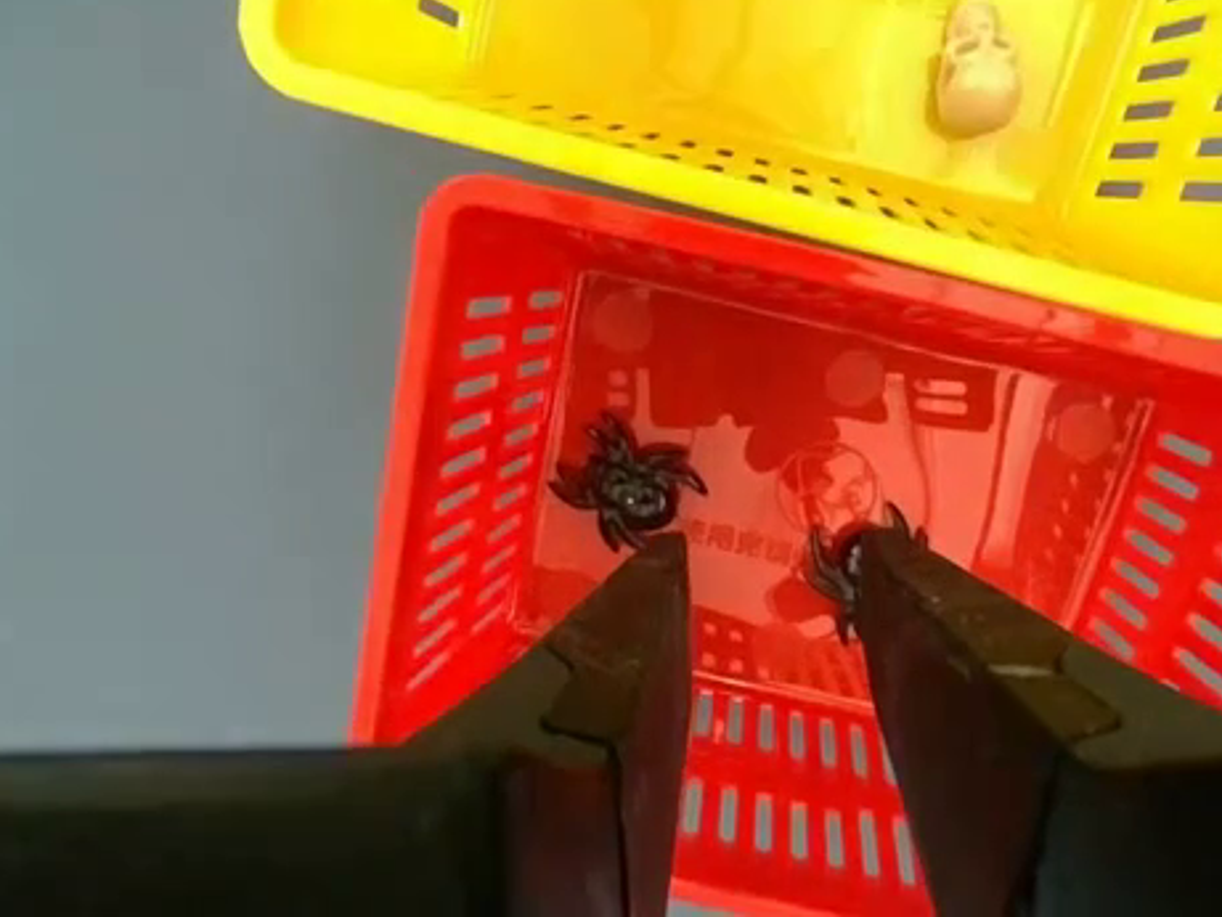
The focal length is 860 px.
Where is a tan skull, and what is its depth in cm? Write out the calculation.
Position in the image: (976, 67)
Endpoints: (937, 64), (1019, 64)
Span in the image = 1019 - 937 = 82 px
Real span ≈ 1.4 cm
Distance = focal length * real span / span in the image = 860 * 1.4 / 82 = 14.7 cm
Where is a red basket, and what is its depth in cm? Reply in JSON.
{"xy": [481, 361], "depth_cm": 14.8}
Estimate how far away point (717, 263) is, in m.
0.131
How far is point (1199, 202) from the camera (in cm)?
13.6
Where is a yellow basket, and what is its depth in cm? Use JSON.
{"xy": [1170, 149], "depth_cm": 14.6}
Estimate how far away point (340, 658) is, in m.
0.212
